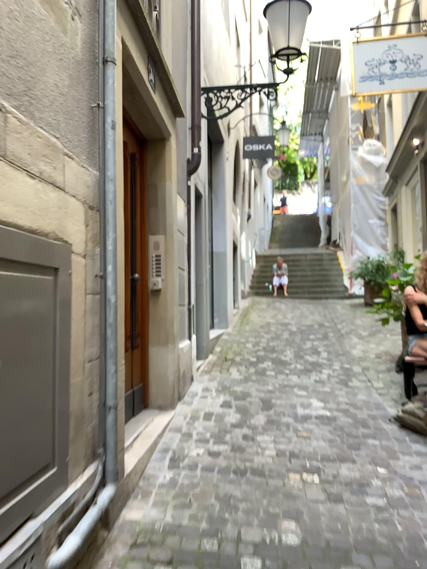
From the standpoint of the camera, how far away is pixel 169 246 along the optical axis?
3846 mm

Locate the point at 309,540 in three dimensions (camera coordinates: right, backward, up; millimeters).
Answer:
(409, -2078, -1110)

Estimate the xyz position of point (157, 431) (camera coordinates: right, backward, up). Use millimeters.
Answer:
(-376, -3207, -988)

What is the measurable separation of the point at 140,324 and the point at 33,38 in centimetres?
223

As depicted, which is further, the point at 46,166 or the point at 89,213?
the point at 89,213

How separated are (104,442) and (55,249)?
0.89m

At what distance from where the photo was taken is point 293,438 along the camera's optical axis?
320 cm

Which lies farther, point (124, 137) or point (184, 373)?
point (184, 373)

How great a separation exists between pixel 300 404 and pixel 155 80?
2677 mm

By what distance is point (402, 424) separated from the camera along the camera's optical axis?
11.5 feet

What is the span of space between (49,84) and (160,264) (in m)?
2.15

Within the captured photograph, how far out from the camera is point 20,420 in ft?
4.53

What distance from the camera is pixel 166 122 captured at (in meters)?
3.53

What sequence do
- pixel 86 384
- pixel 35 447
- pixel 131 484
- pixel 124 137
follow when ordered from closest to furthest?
pixel 35 447 → pixel 86 384 → pixel 131 484 → pixel 124 137

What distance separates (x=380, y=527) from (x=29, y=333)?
5.85 ft

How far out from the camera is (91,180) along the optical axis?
198cm

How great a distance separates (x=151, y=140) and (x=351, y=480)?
2645 millimetres

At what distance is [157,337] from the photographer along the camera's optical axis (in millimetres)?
3641

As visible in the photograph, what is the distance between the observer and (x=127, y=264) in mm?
3260

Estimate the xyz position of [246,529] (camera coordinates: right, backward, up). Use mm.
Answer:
(145, -2148, -1098)

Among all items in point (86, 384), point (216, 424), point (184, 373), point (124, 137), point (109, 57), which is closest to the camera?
point (86, 384)

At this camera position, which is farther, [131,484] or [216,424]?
[216,424]

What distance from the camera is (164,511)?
2.28 m
